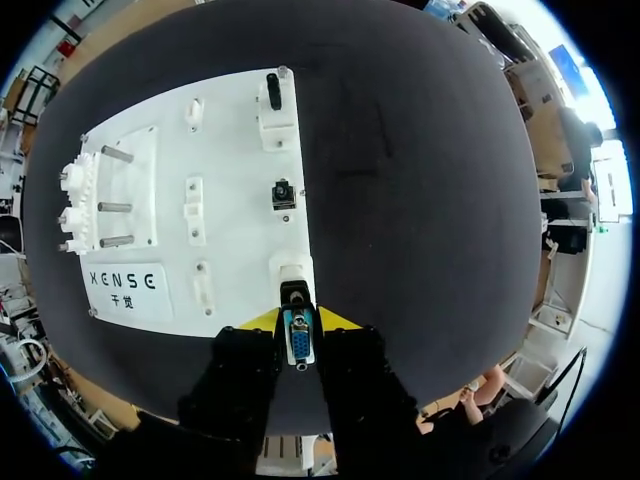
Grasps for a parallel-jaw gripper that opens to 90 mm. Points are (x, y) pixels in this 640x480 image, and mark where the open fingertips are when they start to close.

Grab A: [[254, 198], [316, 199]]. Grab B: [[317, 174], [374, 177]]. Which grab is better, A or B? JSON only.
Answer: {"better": "A", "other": "misses"}

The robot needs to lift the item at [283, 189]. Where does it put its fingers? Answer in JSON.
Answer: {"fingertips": [[260, 199], [309, 198]]}

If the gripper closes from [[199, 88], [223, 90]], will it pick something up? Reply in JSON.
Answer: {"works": false, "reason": "misses"}

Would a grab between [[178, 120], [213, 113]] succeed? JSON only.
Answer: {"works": true}

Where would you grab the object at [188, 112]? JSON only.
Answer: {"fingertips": [[181, 116], [213, 116]]}

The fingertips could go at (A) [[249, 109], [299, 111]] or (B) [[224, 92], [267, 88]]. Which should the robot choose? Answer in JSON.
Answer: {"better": "A", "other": "finger_hits_object"}

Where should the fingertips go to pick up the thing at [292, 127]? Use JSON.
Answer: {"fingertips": [[252, 120], [298, 87]]}

